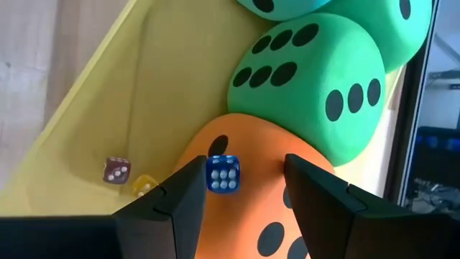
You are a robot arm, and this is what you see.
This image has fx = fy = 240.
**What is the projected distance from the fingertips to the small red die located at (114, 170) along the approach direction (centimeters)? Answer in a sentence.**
To be level with the small red die located at (114, 170), the gripper must still advance 3.0 cm.

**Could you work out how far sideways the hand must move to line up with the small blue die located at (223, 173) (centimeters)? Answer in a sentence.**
The lateral shift required before the jaws line up with the small blue die located at (223, 173) is 1.2 cm left.

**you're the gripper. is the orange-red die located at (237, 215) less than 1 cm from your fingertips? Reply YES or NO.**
NO

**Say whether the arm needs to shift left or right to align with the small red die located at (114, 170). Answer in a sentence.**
Compared with the jaws, the small red die located at (114, 170) is off to the left.

